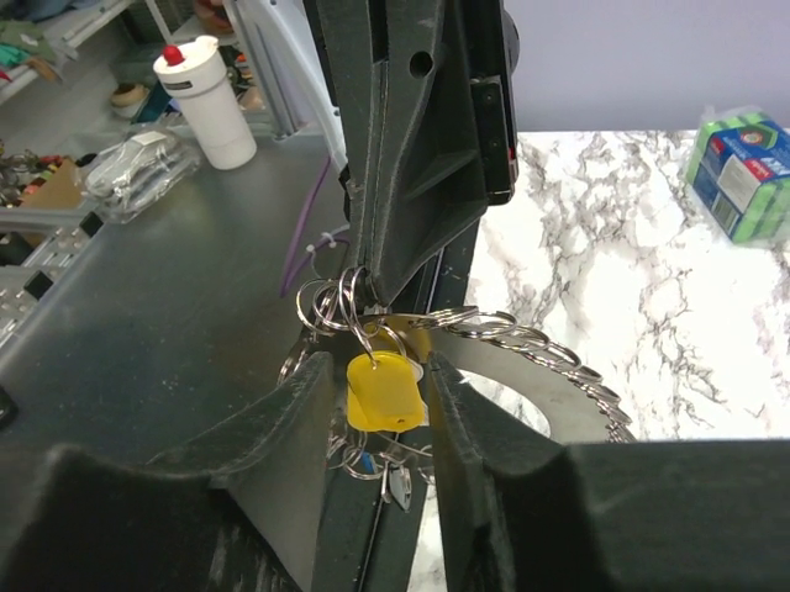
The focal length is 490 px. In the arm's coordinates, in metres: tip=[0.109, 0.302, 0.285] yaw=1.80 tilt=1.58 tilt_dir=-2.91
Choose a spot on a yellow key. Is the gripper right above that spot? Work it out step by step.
Yellow key: at (385, 403)
Going straight down, the gripper lands at: (392, 407)
Offset right in the image ≈ -0.003 m
Offset up in the image ≈ 0.003 m
Image right, in the arm's axes = (cos(yaw), sin(yaw)) = (cos(1.80), sin(1.80)) = (-0.227, 0.974)
Image up, in the arm's axes = (-sin(yaw), cos(yaw)) = (-0.974, -0.227)
Move = offset right × image right + offset up × image up = -0.003 × (-0.227, 0.974) + 0.003 × (-0.974, -0.227) = (-0.002, -0.004) m
Goal = tip + move = (0.109, 0.302) + (-0.002, -0.004) = (0.107, 0.298) m
Length of the move = √((-0.002)² + (-0.004)²) = 0.004 m
Lined up (within 0.02 m)? 0.004 < 0.02, so yes
